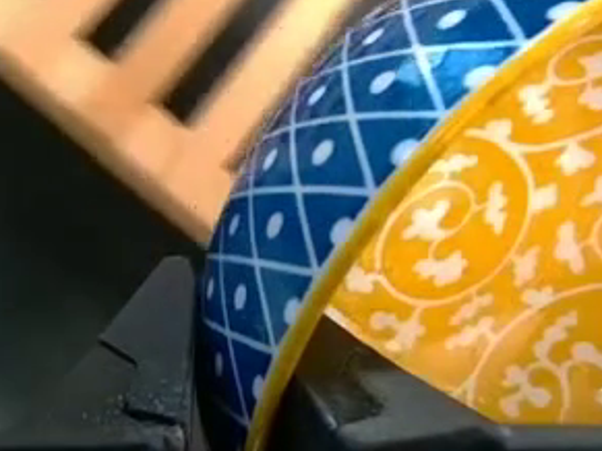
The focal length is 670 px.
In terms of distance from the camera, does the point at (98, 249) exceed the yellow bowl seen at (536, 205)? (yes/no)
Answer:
yes
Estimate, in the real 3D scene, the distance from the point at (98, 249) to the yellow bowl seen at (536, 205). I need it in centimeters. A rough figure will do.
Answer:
About 24 cm, straight-line.
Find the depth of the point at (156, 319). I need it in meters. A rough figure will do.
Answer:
It's 0.08 m away.
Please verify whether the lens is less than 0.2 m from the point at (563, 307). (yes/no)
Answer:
yes
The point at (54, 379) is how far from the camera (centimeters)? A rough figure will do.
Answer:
I'd estimate 31 cm.
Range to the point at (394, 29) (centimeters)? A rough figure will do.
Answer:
That's 8 cm.
